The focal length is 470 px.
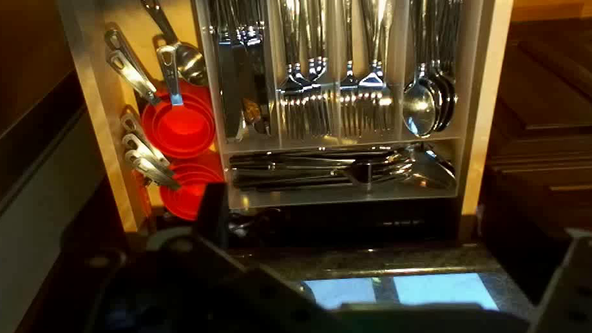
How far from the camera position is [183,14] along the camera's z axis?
0.512 metres

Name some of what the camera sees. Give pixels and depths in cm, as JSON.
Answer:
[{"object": "cutlery holder", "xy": [344, 198], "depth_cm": 60.3}]

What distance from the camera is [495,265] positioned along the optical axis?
530mm

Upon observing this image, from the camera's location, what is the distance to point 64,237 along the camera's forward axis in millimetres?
610

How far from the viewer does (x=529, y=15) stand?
1.275 m

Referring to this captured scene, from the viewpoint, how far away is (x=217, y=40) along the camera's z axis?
0.516 meters

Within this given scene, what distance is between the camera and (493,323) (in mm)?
95

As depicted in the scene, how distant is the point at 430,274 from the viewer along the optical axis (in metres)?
0.525

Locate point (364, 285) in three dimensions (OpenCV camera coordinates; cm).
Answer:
(7.3, 13.0, 52.6)

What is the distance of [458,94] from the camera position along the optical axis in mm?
545

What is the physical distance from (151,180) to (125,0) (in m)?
0.220

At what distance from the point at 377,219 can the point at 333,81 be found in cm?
19.4

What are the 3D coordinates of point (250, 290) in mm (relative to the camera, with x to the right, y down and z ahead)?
(-9, 24, 92)

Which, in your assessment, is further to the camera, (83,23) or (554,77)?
(554,77)

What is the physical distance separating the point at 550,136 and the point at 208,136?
618 mm

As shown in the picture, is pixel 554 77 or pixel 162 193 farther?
pixel 554 77

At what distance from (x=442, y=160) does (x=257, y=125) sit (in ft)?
0.752

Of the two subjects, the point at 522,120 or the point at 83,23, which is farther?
the point at 522,120
